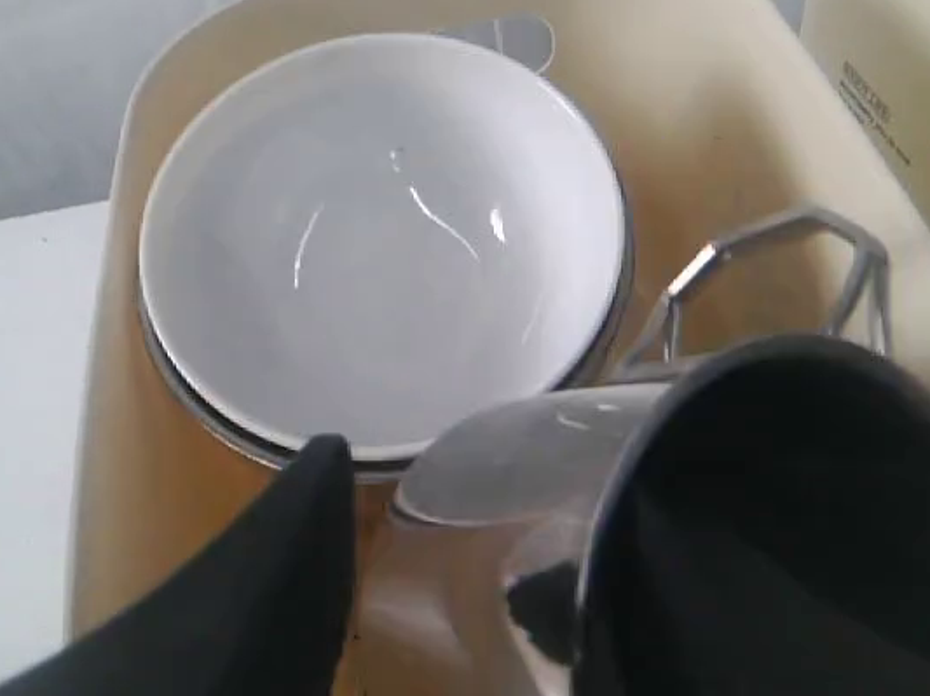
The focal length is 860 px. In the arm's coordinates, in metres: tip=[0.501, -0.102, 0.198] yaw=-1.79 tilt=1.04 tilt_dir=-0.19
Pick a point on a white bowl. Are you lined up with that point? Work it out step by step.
White bowl: pixel (382, 229)
Going straight down, the gripper lands at: (484, 591)
Offset right in the image ~ -0.023 m
Offset up in the image ~ 0.091 m
Image right, in the arm's axes = (cos(yaw), sin(yaw)) = (cos(-1.79), sin(-1.79)) = (-0.217, -0.976)
Image up, in the arm's axes = (-sin(yaw), cos(yaw)) = (0.976, -0.217)
Move = offset right * image right + offset up * image up = -0.023 * (-0.217, -0.976) + 0.091 * (0.976, -0.217) = (0.094, 0.003) m
Target = tip + move = (0.501, -0.102) + (0.094, 0.003) = (0.595, -0.099) m
Length of the move = sqrt(0.094**2 + 0.003**2) = 0.094 m
Lined up (within 0.02 m)? 0.094 >= 0.02, so no
